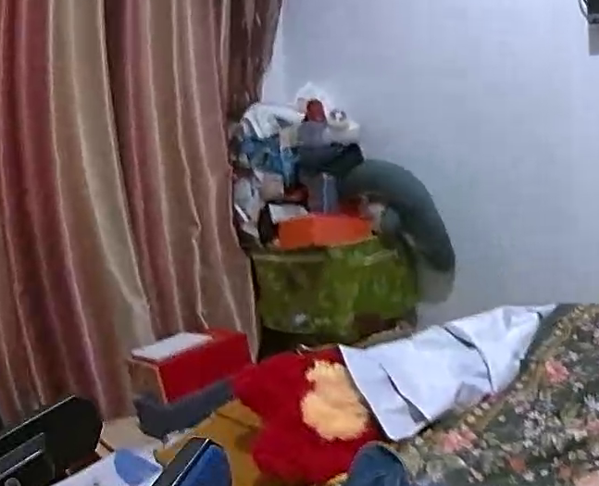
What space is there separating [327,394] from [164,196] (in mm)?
1343

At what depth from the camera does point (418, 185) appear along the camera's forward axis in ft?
6.24

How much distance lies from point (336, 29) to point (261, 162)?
2.111 ft

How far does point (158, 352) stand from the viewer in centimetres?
132.4

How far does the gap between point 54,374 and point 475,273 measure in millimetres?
1484

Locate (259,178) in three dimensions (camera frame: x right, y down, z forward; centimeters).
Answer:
(-15.5, -24.1, 214.7)

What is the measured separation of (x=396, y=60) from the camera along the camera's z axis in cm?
205.1

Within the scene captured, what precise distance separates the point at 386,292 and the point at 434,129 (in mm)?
607

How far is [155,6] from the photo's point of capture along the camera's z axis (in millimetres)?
1968

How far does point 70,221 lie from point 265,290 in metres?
0.74

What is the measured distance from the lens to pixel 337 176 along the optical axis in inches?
74.45

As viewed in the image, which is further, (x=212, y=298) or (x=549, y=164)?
(x=212, y=298)

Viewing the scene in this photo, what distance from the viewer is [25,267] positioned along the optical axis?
164.2 cm

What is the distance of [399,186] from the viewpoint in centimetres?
187.9

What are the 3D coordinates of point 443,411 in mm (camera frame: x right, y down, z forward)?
(210, 253, 807)

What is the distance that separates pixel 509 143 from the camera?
177.2 cm

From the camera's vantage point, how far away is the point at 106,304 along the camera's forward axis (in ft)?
5.96

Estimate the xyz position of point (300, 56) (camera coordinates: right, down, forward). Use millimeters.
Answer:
(-26, -811, 2413)

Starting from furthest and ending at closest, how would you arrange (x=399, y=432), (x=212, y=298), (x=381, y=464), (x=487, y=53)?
(x=212, y=298)
(x=487, y=53)
(x=399, y=432)
(x=381, y=464)

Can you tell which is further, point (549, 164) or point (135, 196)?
point (135, 196)

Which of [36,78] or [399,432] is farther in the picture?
[36,78]

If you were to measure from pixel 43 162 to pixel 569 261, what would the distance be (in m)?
1.73

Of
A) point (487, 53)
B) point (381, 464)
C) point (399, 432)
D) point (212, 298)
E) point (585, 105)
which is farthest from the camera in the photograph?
point (212, 298)
